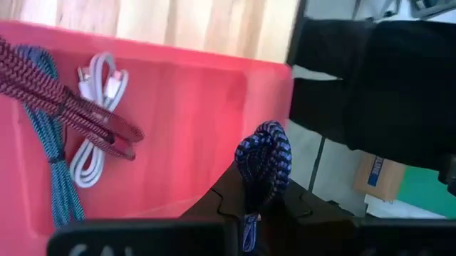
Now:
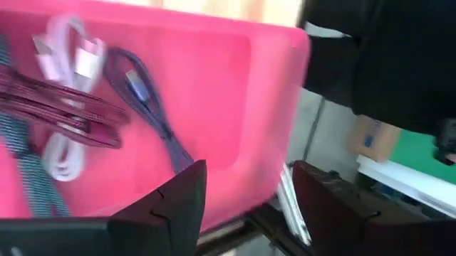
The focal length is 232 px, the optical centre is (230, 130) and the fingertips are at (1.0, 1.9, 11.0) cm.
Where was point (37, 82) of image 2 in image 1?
[80, 99]
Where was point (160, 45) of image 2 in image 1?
[171, 79]
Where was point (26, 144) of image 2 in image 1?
[60, 151]
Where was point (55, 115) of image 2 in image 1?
[89, 125]
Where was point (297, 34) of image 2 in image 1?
[285, 69]
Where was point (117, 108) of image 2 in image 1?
[134, 126]
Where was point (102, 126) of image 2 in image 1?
[121, 140]
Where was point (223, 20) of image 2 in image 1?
[223, 58]
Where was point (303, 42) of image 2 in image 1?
[288, 75]
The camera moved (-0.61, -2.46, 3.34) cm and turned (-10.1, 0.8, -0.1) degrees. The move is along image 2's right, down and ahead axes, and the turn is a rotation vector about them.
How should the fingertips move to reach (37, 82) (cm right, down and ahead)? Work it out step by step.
Same point in image 1: (80, 99)
Lens distortion: small
With the camera's turn undone = (80, 99) rotated by (10.1, -0.8, 0.1) degrees = (69, 55)
Disparity in x = 69 - 37 = 32 px
Pixels from centre = 69 - 230 = -161 px
Depth = (focal length * move right - pixels from centre * move ahead) / disparity = (232 * (-0.61) - (-161) * 3.34) / 32 = (-141.52 - (-537.74)) / 32 = 396.22 / 32 = 12.4 cm
Right of the camera ~ -10.5 cm
Down from the camera ~ -2.6 cm
Offset = (right, down, depth) - fingertips = (-10.5, -2.6, 12.4) - (1.0, 1.9, 11.0) = (-11.5, -4.5, 1.4) cm
Between the fingers? no
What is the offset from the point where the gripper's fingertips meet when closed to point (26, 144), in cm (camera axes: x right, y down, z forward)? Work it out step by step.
Same point in image 1: (60, 151)
Lens distortion: small
With the camera's turn undone = (60, 151) rotated by (10.1, -0.8, 0.1) degrees = (55, 110)
Disparity in y = 110 - 144 = -34 px
Pixels from centre = 110 - 130 = -20 px
Depth = (focal length * move down - pixels from centre * move ahead) / disparity = (232 * (-2.46) - (-20) * 3.34) / (-34) = (-570.72 - (-66.8)) / (-34) = -503.92 / (-34) = 14.8 cm
Right of the camera ~ -13.2 cm
Down from the camera ~ 0.9 cm
Offset = (right, down, depth) - fingertips = (-13.2, 0.9, 14.8) - (1.0, 1.9, 11.0) = (-14.2, -1.0, 3.8) cm
Between the fingers? no
